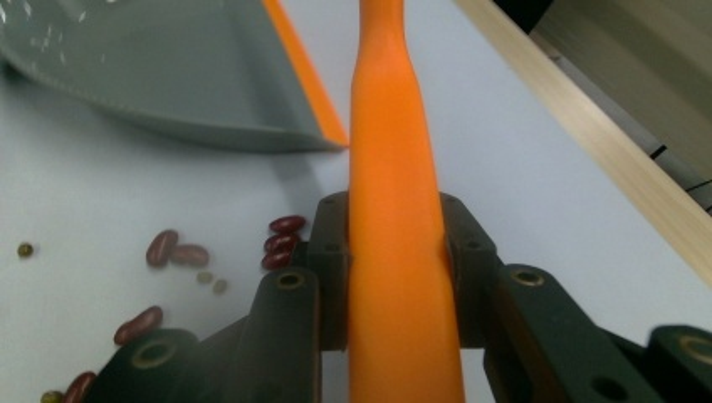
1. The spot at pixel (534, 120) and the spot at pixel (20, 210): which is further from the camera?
the spot at pixel (534, 120)
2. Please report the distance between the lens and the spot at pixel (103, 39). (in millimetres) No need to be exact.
206 mm
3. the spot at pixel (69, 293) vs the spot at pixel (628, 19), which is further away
the spot at pixel (628, 19)
